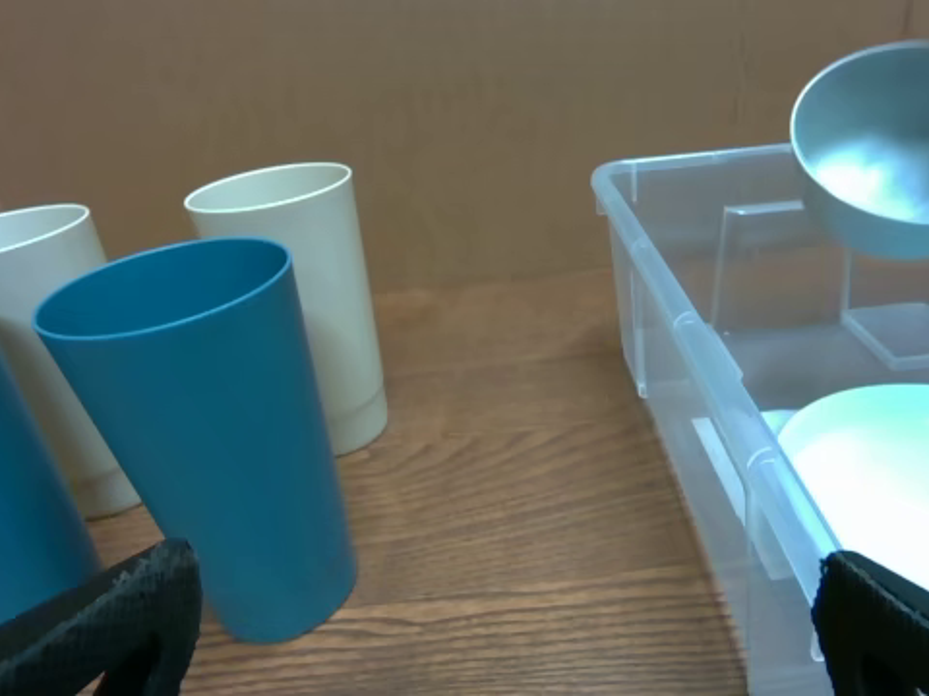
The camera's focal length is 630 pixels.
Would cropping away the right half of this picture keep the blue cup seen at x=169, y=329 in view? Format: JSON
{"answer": "yes"}
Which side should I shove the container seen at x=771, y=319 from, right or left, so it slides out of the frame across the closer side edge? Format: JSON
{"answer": "left"}
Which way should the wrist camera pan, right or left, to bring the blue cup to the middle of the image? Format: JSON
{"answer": "left"}
